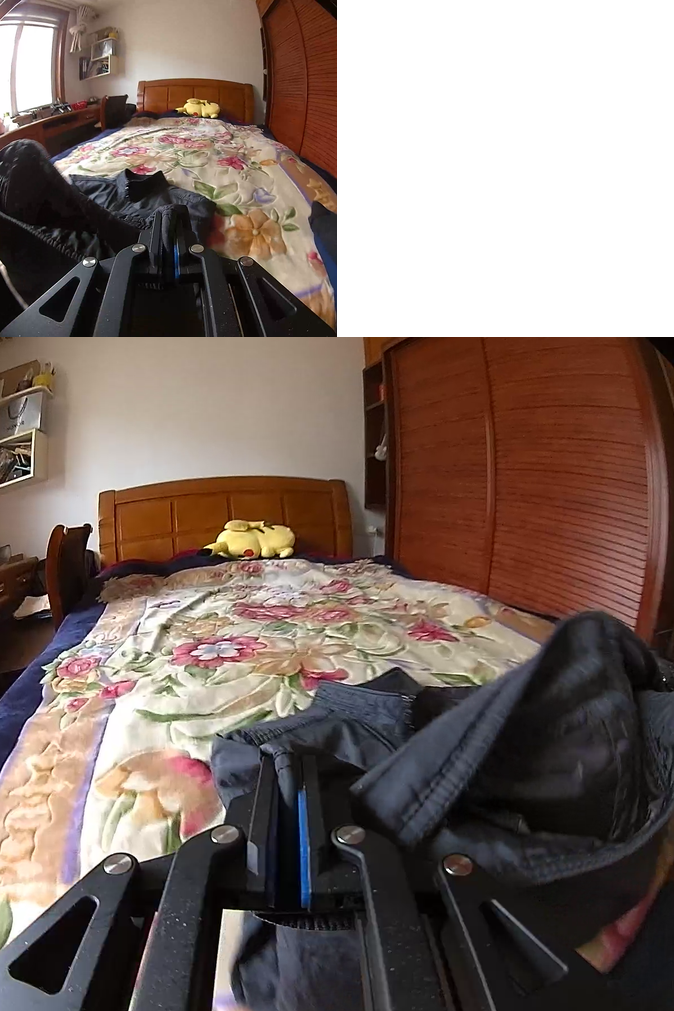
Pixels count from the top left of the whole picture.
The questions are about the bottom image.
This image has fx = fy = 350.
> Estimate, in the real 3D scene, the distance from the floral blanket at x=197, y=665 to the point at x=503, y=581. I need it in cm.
111.6 cm
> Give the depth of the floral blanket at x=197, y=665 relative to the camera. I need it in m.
0.621 m
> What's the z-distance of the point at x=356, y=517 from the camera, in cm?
206.2 cm
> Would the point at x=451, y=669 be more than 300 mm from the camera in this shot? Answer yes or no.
Yes
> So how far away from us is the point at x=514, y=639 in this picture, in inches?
32.4 in
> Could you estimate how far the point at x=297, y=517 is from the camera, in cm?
183.5 cm
